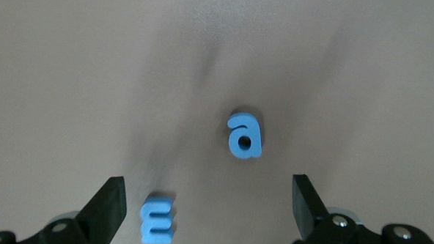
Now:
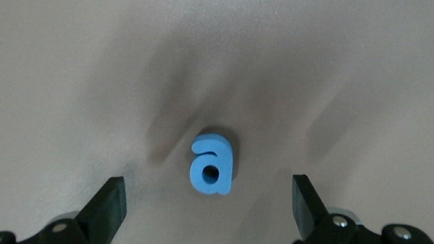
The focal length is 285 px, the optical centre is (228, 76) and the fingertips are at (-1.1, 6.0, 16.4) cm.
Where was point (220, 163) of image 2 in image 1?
[250, 133]
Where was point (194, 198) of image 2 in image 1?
[234, 163]
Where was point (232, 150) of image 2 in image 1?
[258, 123]
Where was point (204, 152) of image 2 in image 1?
[238, 126]
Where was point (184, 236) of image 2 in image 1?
[230, 195]
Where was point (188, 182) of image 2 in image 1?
[228, 151]
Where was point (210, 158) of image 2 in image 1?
[243, 130]
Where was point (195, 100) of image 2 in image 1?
[225, 87]
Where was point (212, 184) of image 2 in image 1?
[246, 150]
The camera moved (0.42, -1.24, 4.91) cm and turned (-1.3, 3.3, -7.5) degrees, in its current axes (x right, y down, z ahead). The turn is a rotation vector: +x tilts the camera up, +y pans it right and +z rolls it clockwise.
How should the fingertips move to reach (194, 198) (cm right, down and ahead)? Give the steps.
In image 1: (234, 163)
Lens distortion: small
Corrected for the turn = (234, 163) rotated by (1.3, -3.3, 7.5) degrees = (207, 155)
Shift in y = 155 − 198 = -43 px
Pixels from centre = 155 − 76 = 79 px
Depth = (focal length × move down − pixels from centre × move ahead) / shift = (285 × (-1.24) − 79 × 4.91) / (-43) = (-353.4 − 387.89) / (-43) = -741.29 / (-43) = 17.2 cm
Right of the camera = (x − centre x) × depth / focal length = (194 − 228) × 17.2 / 285 = -2.1 cm
Down from the camera = (y − centre y) × depth / focal length = (198 − 76) × 17.2 / 285 = 7.4 cm
Offset = (right, down, depth) − fingertips = (-2.1, 7.4, 17.2) − (-1.1, 6.0, 16.4) = (-1.0, 1.4, 0.8) cm
Is that point where the fingertips would close? maybe
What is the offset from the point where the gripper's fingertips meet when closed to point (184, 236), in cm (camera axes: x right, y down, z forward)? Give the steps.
In image 1: (230, 195)
Lens distortion: small
Corrected for the turn = (230, 195) rotated by (1.3, -3.3, 7.5) degrees = (199, 186)
Shift in y = 186 − 236 = -50 px
Pixels from centre = 186 − 76 = 110 px
Depth = (focal length × move down − pixels from centre × move ahead) / shift = (285 × (-1.24) − 110 × 4.91) / (-50) = (-353.4 − 540.1) / (-50) = -893.5 / (-50) = 17.9 cm
Right of the camera ≈ -2.8 cm
Down from the camera ≈ 10.2 cm
Offset = (right, down, depth) − fingertips = (-2.8, 10.2, 17.9) − (-1.1, 6.0, 16.4) = (-1.7, 4.2, 1.5) cm
Is that point where the fingertips would close? no
